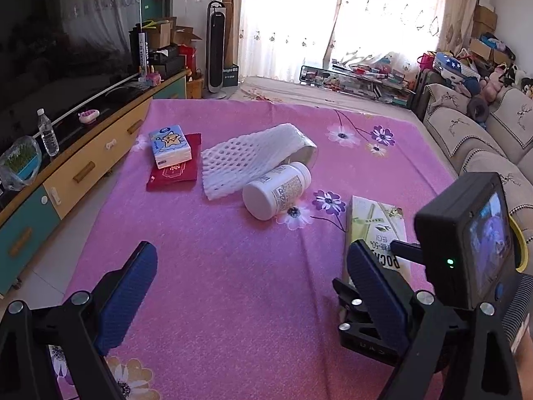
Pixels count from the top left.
Going by the photo, to move the white bottle to where the tissue pack is, would you go right or left? -> left
Is the measured width of the white bottle above 2.4 cm? -> yes
Is the tissue pack narrower than a width of 13 cm? -> yes
